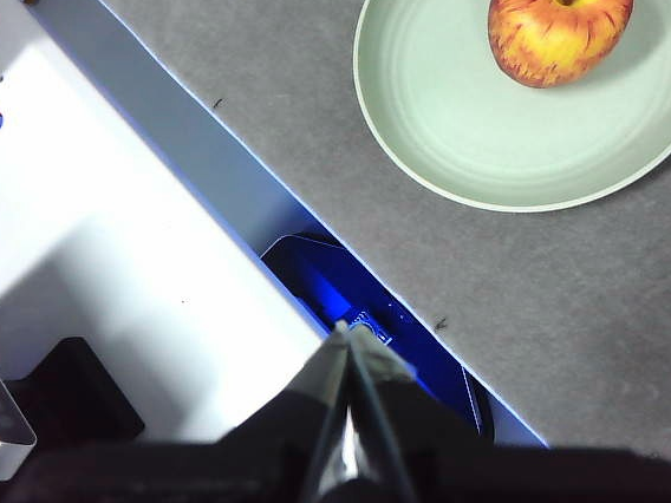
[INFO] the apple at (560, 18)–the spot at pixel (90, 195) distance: 333 millimeters
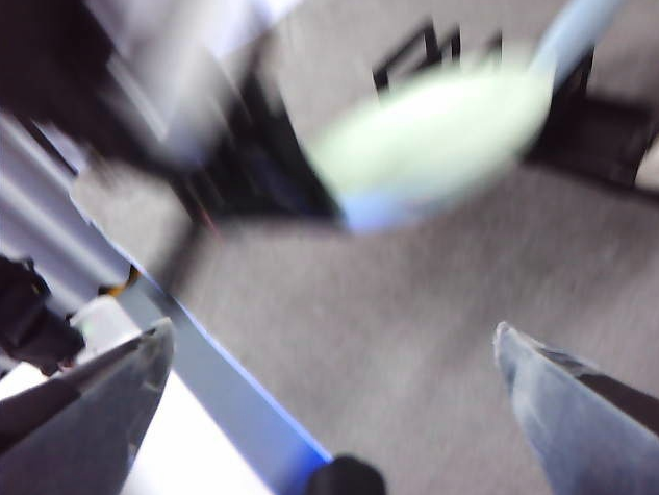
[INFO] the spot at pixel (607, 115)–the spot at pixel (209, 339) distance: 518 millimeters
